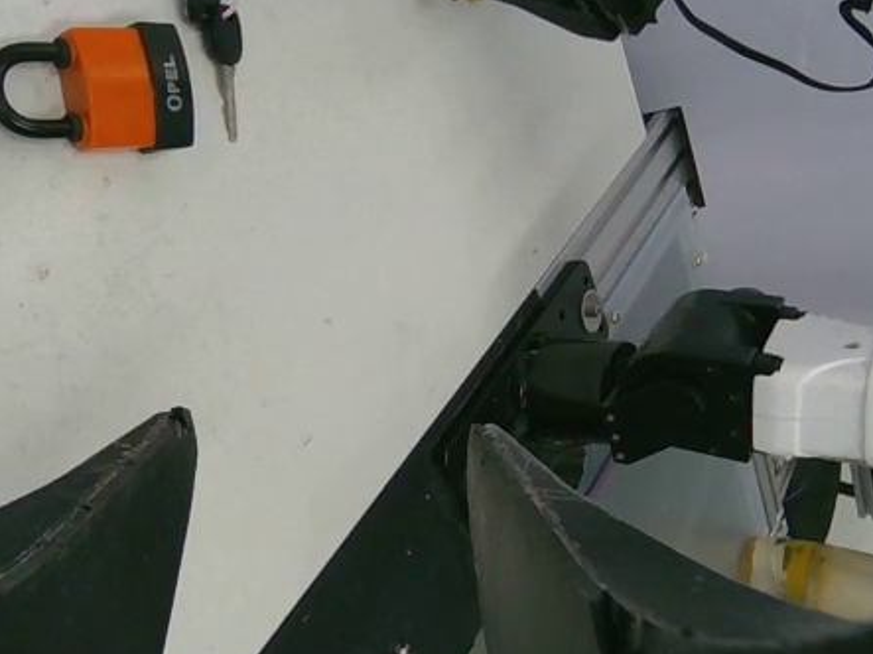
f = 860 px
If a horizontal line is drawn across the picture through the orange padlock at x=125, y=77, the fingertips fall below it.
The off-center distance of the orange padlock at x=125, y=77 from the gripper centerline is 7.8 cm to the left.
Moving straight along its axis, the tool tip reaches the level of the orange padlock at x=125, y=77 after 17.8 cm.
